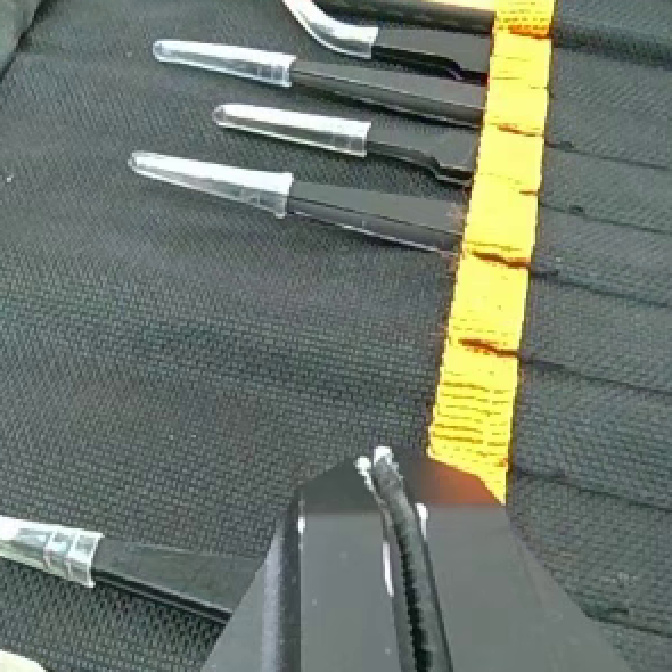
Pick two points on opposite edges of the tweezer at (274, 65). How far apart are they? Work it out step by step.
True span ≈ 6.1 cm
Edge pixels: (156, 42), (484, 108)
Span in pixels = √((484 − 156)² + (108 − 42)²) = 335 px
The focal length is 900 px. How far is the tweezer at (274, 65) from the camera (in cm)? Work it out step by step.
Distance = focal length × true span ÷ span in pixels = 900 × 6.1 ÷ 335 = 16.4 cm
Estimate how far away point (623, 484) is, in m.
0.114
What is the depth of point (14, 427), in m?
0.116
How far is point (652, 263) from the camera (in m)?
0.135
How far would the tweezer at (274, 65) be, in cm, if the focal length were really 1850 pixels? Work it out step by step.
Distance = focal length × true span ÷ span in pixels = 1850 × 6.1 ÷ 335 = 33.7 cm
